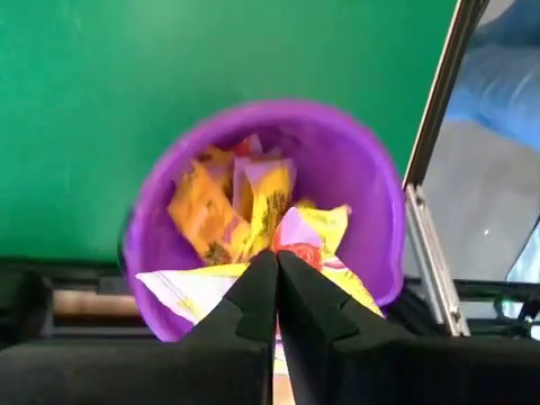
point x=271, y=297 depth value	75 millimeters
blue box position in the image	not found
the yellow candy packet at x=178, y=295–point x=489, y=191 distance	1774 millimeters
